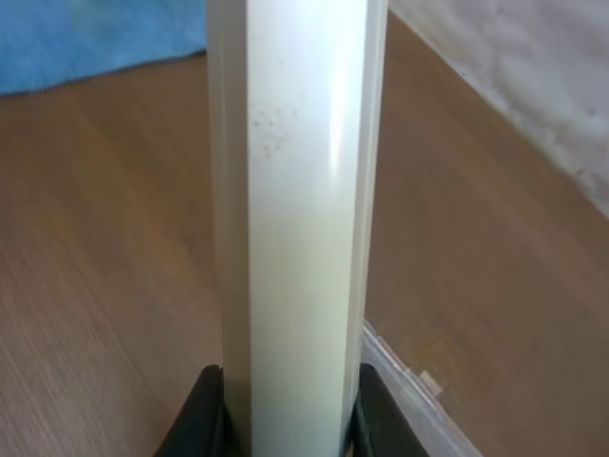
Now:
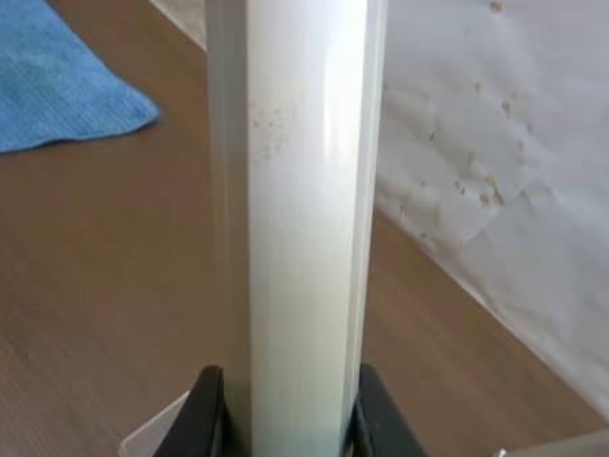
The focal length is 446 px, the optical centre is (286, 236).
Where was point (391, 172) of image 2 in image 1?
[550, 97]
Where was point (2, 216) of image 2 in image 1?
[166, 123]
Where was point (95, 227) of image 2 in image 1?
hidden
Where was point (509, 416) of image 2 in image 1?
out of view
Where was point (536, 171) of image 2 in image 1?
out of view
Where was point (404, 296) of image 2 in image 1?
[560, 236]
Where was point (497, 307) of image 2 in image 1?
out of view
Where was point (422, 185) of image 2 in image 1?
[590, 113]
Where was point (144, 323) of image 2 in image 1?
hidden
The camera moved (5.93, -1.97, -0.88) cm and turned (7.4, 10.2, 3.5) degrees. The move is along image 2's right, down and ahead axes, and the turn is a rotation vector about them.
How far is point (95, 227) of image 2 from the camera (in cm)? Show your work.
Same point in image 1: hidden, so can't triangulate
Depth by eye ≈ 35.7 cm
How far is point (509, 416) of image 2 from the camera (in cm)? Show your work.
Same point in image 1: out of view, so can't triangulate
Depth by eye ≈ 41.7 cm
